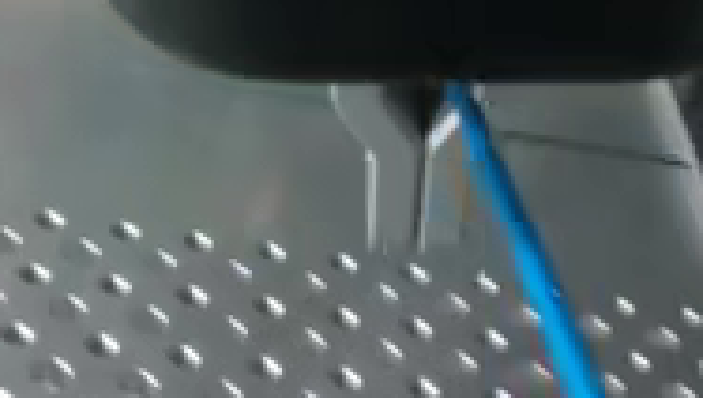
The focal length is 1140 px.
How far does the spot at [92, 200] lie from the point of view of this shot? around 0.311 meters
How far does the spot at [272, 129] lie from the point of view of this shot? around 0.350 meters
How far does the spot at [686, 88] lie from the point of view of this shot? around 0.407 meters
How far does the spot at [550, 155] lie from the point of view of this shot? around 0.371 meters
